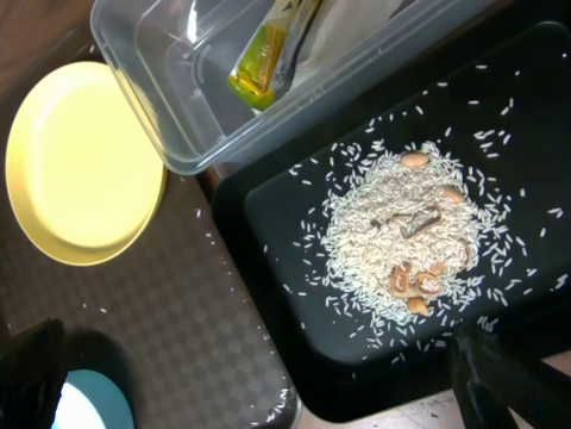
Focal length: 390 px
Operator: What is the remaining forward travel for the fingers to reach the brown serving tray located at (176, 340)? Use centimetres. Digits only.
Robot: 19.2
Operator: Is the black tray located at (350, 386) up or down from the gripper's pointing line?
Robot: down
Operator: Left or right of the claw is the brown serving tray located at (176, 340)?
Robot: left
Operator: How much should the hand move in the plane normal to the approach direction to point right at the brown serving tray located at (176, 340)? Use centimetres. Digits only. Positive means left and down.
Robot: (6.9, 17.3)
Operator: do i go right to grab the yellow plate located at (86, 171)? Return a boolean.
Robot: false
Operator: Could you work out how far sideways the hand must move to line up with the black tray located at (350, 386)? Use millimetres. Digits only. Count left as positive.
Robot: -71
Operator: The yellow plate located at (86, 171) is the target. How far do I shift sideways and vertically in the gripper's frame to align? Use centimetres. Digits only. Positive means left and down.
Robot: (16.3, 4.6)
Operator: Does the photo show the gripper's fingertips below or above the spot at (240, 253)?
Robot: below
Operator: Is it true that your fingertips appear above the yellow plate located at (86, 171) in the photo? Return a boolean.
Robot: false
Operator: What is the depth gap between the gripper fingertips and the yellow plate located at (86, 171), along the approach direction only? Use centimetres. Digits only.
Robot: 28.1
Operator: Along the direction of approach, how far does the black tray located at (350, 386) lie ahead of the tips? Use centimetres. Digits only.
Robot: 13.5
